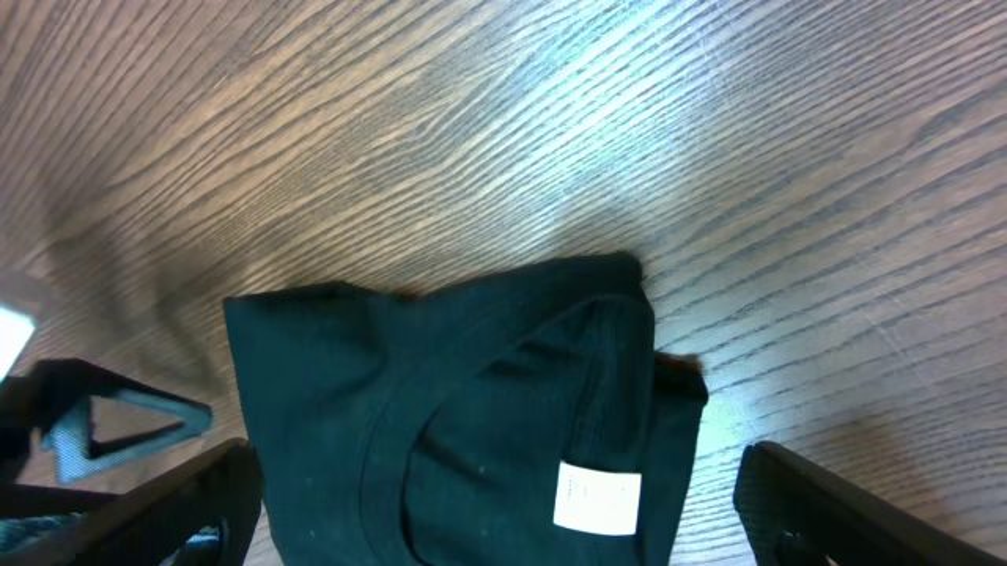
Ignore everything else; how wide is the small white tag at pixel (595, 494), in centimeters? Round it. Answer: Close to 3 centimeters.
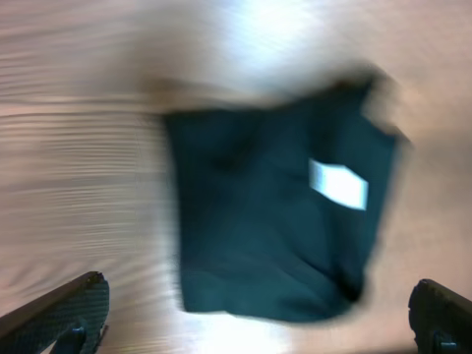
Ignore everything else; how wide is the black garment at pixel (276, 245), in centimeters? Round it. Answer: Close to 22 centimeters.
